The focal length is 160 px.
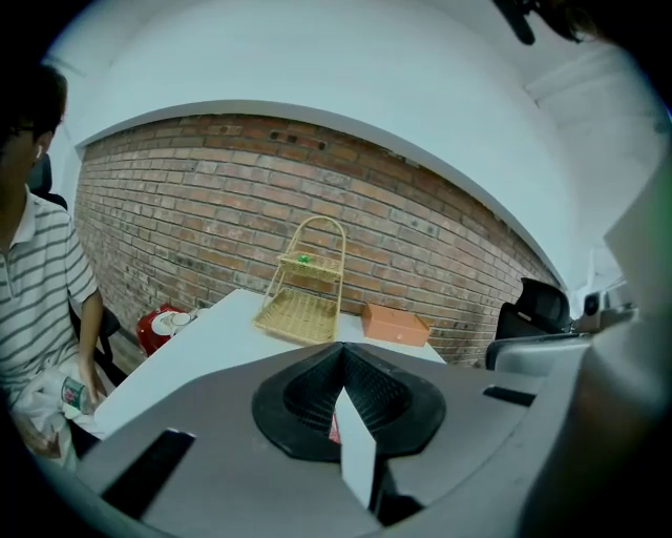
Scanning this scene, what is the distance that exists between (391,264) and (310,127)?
2.101 feet

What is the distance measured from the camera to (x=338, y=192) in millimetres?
559

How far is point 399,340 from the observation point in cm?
52.3

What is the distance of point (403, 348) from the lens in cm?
50.3

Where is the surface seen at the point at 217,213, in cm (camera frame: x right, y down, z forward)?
(-48.4, -21.5, 51.9)

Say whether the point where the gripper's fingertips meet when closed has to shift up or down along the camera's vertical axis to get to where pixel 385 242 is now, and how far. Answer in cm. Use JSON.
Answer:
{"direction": "up", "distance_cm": 15.6}

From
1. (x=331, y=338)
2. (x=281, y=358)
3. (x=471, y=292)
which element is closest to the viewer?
(x=281, y=358)

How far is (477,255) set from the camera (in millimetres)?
687

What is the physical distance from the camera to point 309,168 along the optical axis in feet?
1.733

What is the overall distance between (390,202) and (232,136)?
0.706 meters

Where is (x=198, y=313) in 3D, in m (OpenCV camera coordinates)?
(-0.572, 0.187, 0.505)

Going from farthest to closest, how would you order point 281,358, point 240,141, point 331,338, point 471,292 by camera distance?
point 471,292 → point 240,141 → point 331,338 → point 281,358

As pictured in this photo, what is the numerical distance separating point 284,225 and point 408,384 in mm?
596

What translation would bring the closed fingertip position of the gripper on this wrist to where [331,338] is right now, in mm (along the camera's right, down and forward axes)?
(-31, 137, 291)

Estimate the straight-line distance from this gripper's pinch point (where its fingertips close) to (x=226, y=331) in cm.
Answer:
40.0

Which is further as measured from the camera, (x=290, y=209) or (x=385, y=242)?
(x=385, y=242)

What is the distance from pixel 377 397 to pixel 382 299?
621 mm

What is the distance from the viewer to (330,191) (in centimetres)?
55.5

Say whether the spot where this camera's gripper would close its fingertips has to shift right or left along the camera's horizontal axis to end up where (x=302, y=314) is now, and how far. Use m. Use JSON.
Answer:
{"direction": "left", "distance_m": 0.132}

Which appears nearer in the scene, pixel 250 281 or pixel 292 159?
pixel 292 159

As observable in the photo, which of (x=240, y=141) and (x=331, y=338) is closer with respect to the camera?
(x=331, y=338)

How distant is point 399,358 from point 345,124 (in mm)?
629

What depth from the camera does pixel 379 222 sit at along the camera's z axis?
0.598m

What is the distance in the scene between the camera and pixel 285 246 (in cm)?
57.7

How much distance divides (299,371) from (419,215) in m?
0.702

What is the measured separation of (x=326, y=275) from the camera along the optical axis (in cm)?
36.7

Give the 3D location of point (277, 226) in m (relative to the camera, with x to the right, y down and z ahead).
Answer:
(-0.232, -0.155, 0.559)
